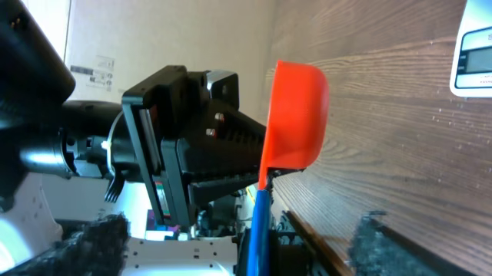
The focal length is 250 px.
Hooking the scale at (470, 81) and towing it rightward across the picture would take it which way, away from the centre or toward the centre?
away from the centre
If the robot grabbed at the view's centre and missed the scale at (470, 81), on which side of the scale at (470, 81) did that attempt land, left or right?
left
